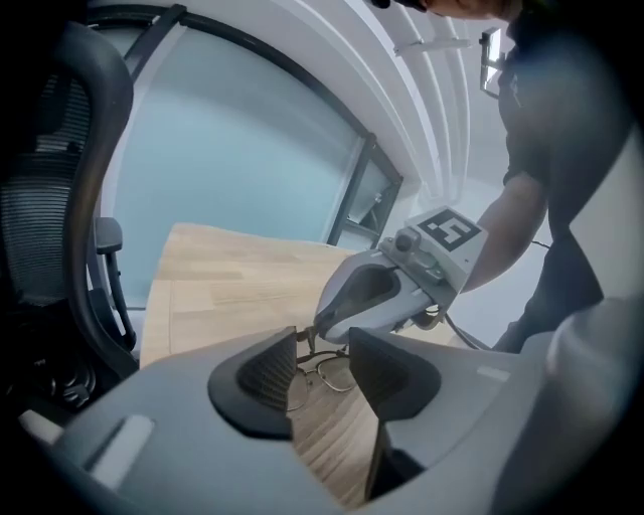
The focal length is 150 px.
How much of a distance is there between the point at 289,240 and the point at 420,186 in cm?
221.0

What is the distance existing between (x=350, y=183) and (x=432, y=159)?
3.962ft

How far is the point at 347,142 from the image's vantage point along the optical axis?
123.8 cm

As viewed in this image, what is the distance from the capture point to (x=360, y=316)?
0.117m

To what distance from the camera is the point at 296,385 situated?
13.5cm

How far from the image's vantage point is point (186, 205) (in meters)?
0.672

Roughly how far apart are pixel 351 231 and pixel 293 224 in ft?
2.824

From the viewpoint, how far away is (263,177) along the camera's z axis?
3.006ft

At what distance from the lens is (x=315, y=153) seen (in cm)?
108.6

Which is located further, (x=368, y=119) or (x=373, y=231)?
(x=373, y=231)

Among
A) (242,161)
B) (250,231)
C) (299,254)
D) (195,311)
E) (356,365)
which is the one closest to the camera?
(356,365)

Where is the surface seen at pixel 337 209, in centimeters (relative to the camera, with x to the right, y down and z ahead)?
(15.8, -47.7, 153.3)

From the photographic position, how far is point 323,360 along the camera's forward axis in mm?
180

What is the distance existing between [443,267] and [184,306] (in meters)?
0.321

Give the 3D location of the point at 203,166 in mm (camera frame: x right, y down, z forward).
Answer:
(-662, -499, 647)

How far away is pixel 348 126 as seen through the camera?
1.149 m

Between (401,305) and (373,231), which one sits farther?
(373,231)
